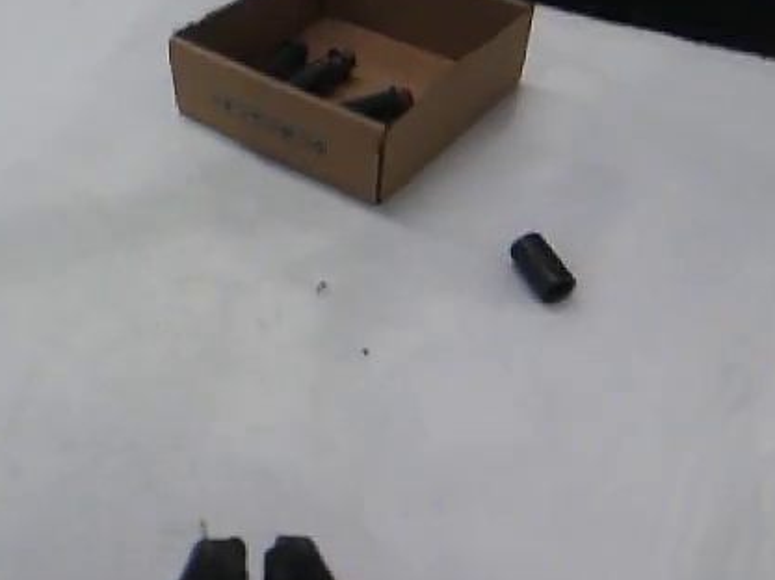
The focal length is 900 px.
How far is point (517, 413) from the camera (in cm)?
39.3
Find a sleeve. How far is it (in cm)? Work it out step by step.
Position in the image: (541, 268)
Opposite edges: (519, 239), (562, 299)
Apparent size = √((562 - 519)² + (299 - 239)²) = 74 px
Actual size ≈ 3.6 cm
Distance = focal length × actual size / apparent size = 900 × 3.6 / 74 = 43.8 cm
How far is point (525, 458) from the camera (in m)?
0.377
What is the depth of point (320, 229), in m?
0.476
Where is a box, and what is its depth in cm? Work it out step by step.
Position in the image: (283, 118)
Opposite edges: (206, 16), (484, 116)
Apparent size = √((484 - 206)² + (116 - 16)²) = 295 px
Actual size ≈ 17.2 cm
Distance = focal length × actual size / apparent size = 900 × 17.2 / 295 = 52.5 cm
